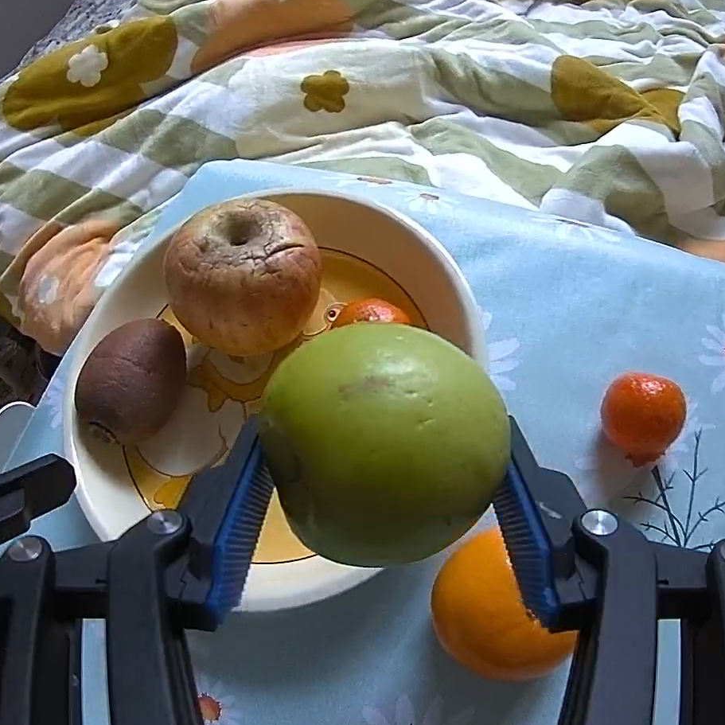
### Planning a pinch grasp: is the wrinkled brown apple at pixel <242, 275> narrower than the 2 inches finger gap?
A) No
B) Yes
A) No

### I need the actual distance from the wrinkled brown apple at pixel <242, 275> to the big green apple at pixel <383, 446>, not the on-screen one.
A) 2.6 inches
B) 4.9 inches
B) 4.9 inches

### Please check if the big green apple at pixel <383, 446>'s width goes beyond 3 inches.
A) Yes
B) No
B) No

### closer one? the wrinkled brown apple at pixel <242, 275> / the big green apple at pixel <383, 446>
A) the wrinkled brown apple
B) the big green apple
B) the big green apple

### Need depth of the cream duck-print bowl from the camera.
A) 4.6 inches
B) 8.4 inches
B) 8.4 inches

